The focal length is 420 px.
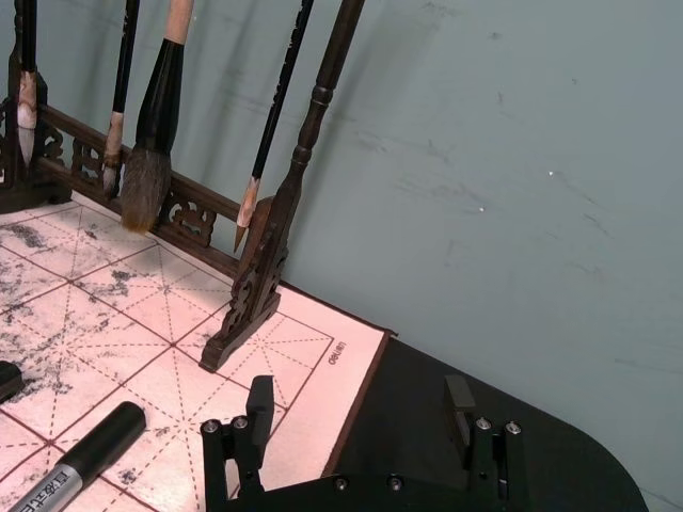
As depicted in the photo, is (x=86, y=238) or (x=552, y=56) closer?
(x=552, y=56)

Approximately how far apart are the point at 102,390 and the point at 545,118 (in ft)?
1.225

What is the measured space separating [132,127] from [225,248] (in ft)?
0.532

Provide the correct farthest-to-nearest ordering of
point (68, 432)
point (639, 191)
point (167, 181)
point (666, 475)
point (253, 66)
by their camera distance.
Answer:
point (666, 475) > point (253, 66) > point (639, 191) > point (167, 181) > point (68, 432)

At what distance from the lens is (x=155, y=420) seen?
0.254 metres

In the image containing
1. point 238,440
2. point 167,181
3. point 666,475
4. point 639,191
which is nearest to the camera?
point 238,440

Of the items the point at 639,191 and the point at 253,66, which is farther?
the point at 253,66

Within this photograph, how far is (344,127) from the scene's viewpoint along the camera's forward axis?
0.377m

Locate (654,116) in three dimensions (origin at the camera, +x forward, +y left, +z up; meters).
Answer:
(0.312, -0.237, 0.105)

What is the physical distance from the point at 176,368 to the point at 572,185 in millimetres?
338

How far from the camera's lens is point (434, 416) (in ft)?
1.094

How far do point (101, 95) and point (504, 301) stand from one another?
1.487 ft

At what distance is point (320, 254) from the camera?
421 millimetres

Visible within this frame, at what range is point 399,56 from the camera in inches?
13.62

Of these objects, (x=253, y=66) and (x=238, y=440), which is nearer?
(x=238, y=440)

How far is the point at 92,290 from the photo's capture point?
0.327 meters

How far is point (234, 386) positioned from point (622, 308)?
0.331 meters

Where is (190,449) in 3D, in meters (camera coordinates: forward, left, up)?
(0.246, 0.088, -0.114)

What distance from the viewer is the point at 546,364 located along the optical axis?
39.7 cm

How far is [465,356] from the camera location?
414 mm

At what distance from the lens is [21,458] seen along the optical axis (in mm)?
212

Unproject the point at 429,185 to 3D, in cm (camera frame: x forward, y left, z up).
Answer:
(37.3, -8.0, 6.3)

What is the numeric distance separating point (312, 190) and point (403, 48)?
0.480ft
